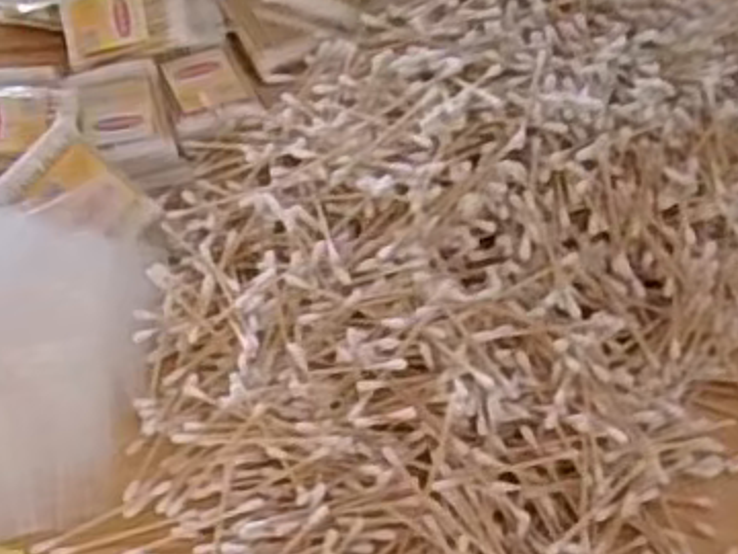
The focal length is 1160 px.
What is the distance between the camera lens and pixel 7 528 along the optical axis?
501 mm

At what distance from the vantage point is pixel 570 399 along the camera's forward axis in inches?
21.06

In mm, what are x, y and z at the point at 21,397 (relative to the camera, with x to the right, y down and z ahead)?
(-160, 55, 519)

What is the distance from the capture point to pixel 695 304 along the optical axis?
583mm

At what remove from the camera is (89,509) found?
515 mm

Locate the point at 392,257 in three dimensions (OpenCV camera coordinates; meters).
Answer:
(0.011, -0.009, 0.557)

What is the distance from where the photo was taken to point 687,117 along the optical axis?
23.79 inches

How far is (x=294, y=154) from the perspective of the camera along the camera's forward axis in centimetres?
59.6

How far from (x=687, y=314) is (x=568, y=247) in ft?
0.221

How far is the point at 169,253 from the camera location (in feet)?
1.927

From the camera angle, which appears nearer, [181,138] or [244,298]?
[244,298]

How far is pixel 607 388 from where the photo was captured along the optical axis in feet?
1.766

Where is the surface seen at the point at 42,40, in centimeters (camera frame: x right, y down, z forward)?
(-18.7, -13.4, 65.8)

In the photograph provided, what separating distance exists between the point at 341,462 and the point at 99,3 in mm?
305

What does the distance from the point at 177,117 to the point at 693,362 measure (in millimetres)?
300

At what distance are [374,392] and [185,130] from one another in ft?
0.649

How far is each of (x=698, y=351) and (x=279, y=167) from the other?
22.7 cm

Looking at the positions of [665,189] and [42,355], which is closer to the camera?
[42,355]

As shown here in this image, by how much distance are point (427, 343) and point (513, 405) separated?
0.157ft

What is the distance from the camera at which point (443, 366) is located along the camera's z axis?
1.755 ft
